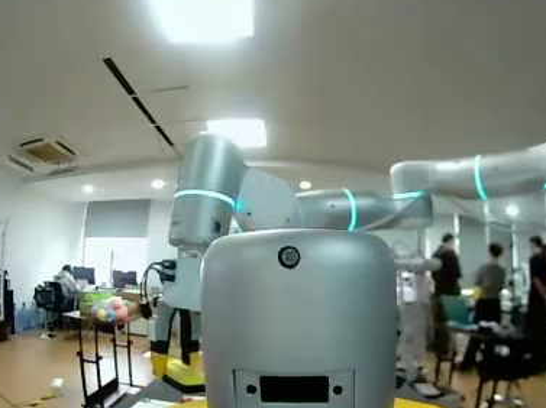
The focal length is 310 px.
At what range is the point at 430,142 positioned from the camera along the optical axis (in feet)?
10.29

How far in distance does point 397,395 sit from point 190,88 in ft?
8.84

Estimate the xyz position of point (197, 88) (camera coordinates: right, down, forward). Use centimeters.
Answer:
(-68.2, -105.4, 257.8)

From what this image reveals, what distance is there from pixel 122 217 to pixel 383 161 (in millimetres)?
4423

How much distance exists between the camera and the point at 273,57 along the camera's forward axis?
2.18 meters

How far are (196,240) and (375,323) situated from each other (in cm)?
40.5

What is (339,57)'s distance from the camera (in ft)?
6.92

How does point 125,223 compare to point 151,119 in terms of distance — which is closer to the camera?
point 151,119

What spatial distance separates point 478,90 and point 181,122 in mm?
2857

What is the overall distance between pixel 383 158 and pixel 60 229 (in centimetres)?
546.3

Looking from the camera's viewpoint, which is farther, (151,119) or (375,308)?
(151,119)

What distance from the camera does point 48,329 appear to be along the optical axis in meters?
3.70

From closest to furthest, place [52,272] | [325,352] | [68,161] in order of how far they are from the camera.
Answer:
[325,352]
[68,161]
[52,272]

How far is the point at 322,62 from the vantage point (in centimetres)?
219.5

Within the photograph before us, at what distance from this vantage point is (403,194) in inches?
25.82

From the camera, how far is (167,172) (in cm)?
432.1

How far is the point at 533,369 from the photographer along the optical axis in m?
1.59

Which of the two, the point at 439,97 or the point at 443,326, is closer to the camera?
the point at 443,326

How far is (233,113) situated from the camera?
118.50 inches

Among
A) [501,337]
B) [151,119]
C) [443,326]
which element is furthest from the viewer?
[151,119]

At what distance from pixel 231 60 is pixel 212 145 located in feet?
6.65

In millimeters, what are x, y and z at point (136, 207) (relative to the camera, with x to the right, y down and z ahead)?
(-2461, -32, 5197)

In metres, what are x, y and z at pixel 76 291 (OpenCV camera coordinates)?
(-3.319, 1.231, 4.195)
